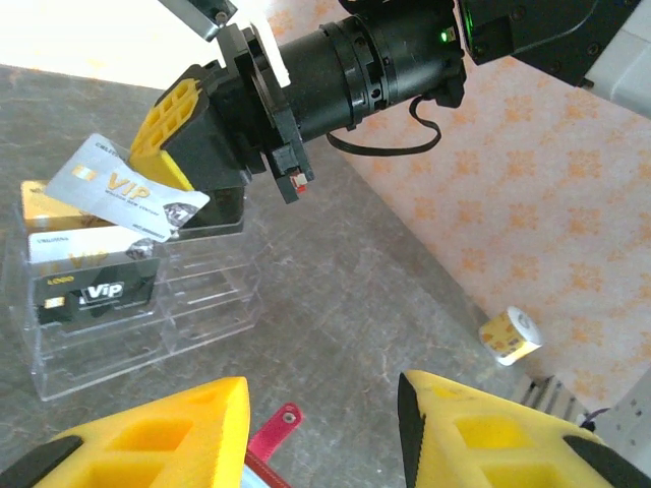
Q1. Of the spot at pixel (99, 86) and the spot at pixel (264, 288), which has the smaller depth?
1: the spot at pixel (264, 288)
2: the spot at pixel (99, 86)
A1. 1

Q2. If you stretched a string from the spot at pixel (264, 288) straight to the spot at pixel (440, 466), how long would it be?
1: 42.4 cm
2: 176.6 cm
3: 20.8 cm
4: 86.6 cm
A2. 1

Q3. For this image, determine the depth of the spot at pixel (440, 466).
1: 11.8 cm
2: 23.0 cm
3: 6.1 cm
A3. 3

